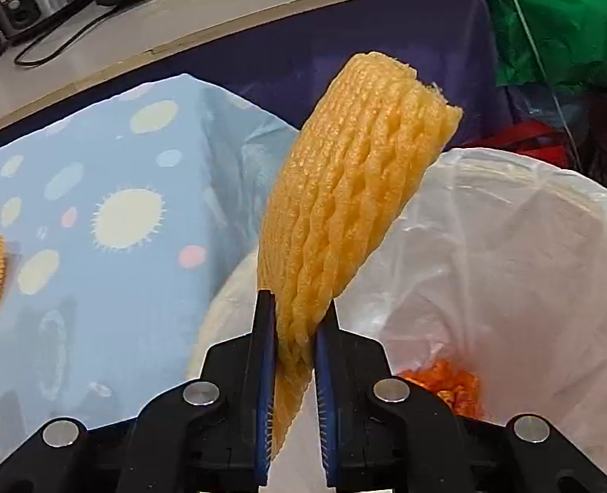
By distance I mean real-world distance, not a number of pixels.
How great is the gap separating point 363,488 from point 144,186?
1.103 feet

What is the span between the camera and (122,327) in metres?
0.280

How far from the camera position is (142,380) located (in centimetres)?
25.4

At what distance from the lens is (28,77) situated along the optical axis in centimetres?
56.3

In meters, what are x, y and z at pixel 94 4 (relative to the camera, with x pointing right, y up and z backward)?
(-0.398, 0.448, -0.705)

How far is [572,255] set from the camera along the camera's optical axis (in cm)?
23.4

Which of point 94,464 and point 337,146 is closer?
point 94,464

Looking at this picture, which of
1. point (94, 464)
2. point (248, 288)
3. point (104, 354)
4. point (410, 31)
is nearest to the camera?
point (94, 464)

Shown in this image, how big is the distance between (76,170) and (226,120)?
166mm

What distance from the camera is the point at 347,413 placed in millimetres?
80

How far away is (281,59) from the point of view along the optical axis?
58.6 centimetres

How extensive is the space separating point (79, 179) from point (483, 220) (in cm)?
34.7

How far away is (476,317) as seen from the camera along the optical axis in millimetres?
337

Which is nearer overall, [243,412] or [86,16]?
[243,412]

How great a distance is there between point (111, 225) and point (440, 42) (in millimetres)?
519

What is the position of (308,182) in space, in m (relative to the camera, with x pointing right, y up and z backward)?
(0.001, 0.014, -0.101)

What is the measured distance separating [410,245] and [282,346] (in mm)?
196

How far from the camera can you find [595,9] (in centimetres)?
50.3

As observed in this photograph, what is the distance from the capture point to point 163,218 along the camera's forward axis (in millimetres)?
335

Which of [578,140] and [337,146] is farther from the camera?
[578,140]

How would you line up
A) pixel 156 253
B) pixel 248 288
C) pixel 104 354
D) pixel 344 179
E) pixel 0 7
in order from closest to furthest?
pixel 344 179
pixel 248 288
pixel 104 354
pixel 156 253
pixel 0 7

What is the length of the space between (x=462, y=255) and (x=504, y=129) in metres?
0.559

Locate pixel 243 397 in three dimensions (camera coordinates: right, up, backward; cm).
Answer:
(-1.1, -2.9, -8.3)
